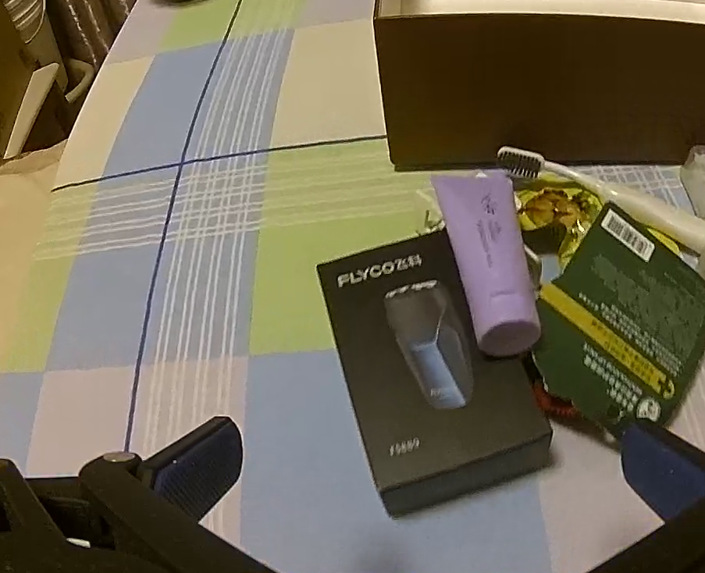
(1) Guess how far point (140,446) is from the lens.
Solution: about 0.311 m
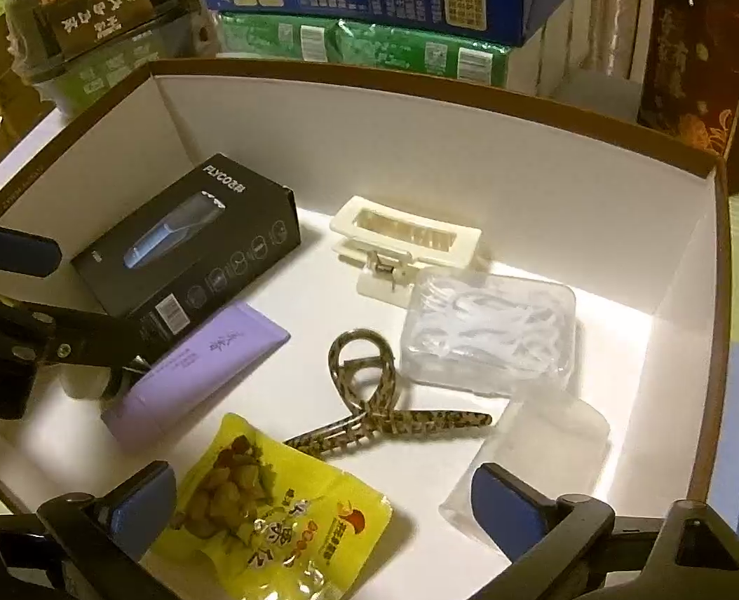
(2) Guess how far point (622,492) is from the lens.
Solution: about 0.199 m
